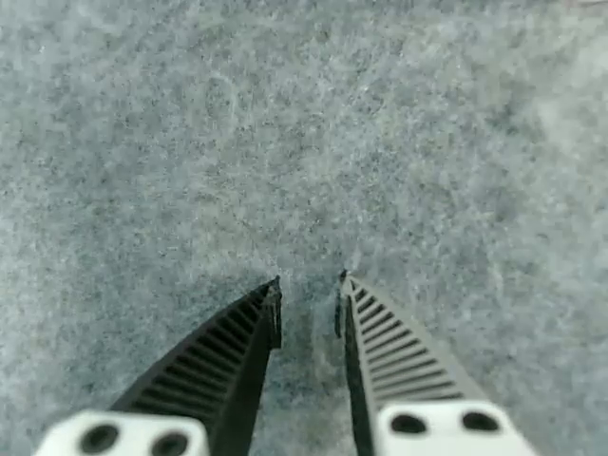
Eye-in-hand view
Of the two, the spot at (x=390, y=390) and the spot at (x=502, y=182), which is closest to the camera? Reply in plain English. -> From the camera's viewpoint, the closer of the spot at (x=390, y=390) and the spot at (x=502, y=182) is the spot at (x=390, y=390).
How far away does the spot at (x=476, y=370) sit from the point where this was shot? Use mm. Reply in plain English. -> The camera is separated from the spot at (x=476, y=370) by 113 millimetres.
Estimate the distance from the camera to the spot at (x=103, y=327). Use mm. Reply in plain English. -> The spot at (x=103, y=327) sits 140 millimetres from the camera.
How far away from the viewer does the spot at (x=172, y=337) sit? Use mm. Reply in plain English. -> Relative to the camera, the spot at (x=172, y=337) sits at a depth of 134 millimetres.
How much distance separates the camera from the spot at (x=345, y=124)? Use mm. Reply in plain English. -> In camera coordinates, the spot at (x=345, y=124) has a depth of 122 millimetres.
Tell me how far it is between the spot at (x=476, y=370) and the spot at (x=502, y=182). Use mm. Reply in plain English. -> Measured in 3D, the distance from the spot at (x=476, y=370) to the spot at (x=502, y=182) is 50 millimetres.
For this image, determine the depth of the spot at (x=554, y=85). Use mm. Reply in plain English. -> The spot at (x=554, y=85) lies at roughly 109 millimetres from the camera.
